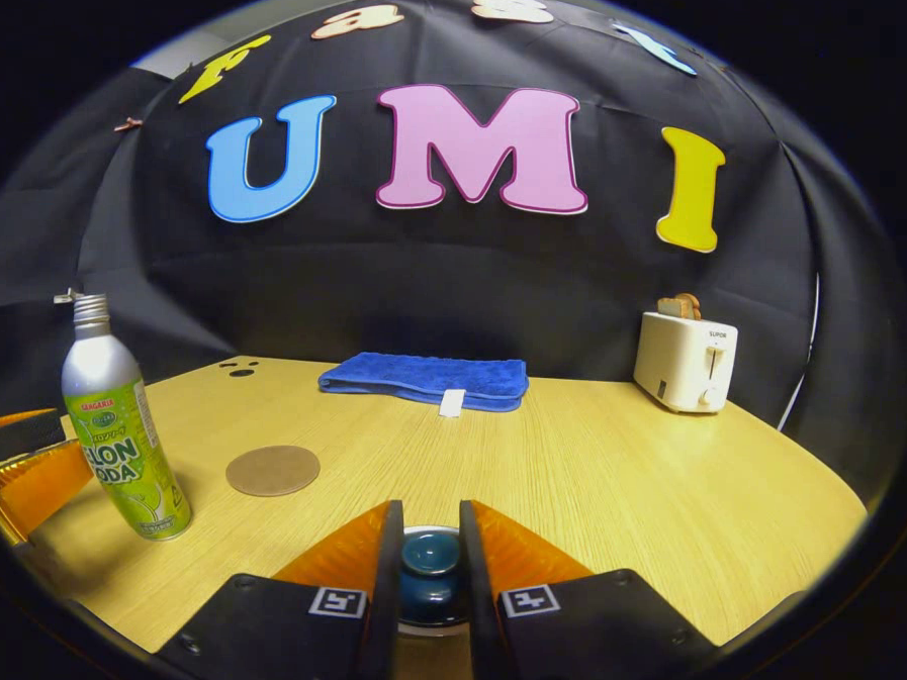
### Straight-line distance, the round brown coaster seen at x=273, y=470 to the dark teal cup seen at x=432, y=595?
That's roughly 0.267 m.

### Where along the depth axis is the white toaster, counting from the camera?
Estimated at 0.413 m.

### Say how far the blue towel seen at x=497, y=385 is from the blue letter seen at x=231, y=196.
roughly 0.720 m

